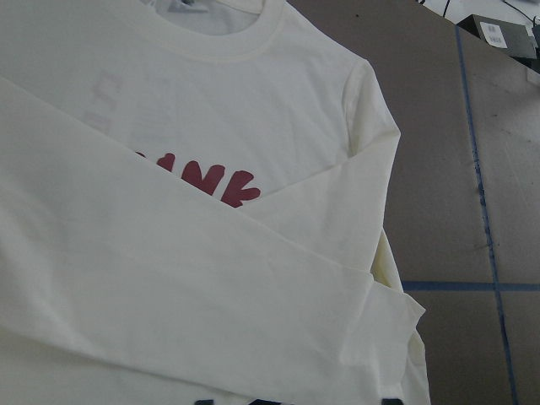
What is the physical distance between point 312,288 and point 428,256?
0.598 ft

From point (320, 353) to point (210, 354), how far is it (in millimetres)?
96

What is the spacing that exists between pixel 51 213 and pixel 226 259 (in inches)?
4.99

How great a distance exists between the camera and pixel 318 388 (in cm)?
32.1

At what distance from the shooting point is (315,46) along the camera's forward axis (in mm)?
429

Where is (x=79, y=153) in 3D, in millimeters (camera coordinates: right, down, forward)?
(-132, -35, 272)

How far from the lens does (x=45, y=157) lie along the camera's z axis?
0.855 feet

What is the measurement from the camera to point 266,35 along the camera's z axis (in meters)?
0.39

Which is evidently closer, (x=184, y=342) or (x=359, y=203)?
(x=184, y=342)

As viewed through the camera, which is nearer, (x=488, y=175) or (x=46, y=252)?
(x=46, y=252)

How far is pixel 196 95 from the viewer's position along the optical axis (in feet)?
1.09

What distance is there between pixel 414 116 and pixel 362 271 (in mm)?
242

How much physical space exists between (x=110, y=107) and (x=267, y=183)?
14.3 centimetres

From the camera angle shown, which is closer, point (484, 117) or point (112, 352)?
point (112, 352)

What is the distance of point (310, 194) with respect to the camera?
37.3 cm

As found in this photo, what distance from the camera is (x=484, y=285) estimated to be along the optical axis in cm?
49.7

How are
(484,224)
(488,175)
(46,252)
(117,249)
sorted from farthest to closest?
(488,175)
(484,224)
(117,249)
(46,252)

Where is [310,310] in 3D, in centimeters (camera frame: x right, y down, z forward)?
(3.4, 9.0, 33.3)

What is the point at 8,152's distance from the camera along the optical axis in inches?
9.84

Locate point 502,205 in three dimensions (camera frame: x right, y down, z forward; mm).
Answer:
(335, 1, 565)

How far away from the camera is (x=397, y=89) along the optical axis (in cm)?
49.3

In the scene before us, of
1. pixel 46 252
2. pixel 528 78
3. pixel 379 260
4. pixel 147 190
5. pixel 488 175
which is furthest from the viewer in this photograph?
pixel 528 78

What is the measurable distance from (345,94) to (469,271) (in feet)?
0.88
